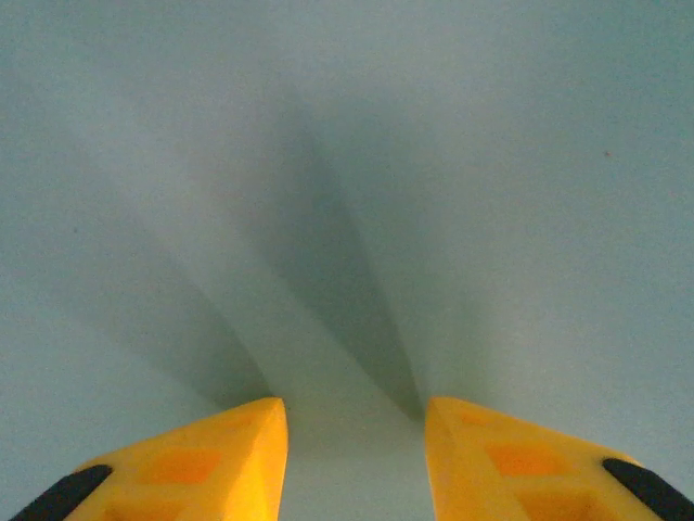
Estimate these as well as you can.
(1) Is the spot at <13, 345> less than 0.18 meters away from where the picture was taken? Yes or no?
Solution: Yes.
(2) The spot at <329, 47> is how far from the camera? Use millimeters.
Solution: That's 77 millimeters.
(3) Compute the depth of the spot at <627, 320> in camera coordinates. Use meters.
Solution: It's roughly 0.089 meters from the lens.
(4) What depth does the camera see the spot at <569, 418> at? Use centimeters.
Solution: Maybe 9.4 centimeters.
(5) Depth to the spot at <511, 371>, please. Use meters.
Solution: 0.091 meters.
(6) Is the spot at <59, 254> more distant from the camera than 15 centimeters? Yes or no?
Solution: No.
